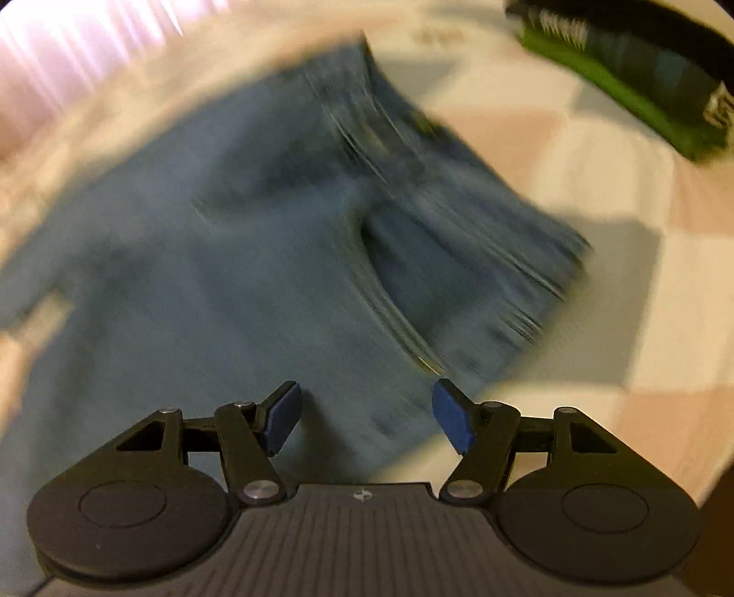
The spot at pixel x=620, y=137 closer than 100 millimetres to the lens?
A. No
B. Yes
A
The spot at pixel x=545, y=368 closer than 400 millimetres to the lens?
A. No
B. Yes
B
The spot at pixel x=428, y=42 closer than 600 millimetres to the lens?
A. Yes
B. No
A
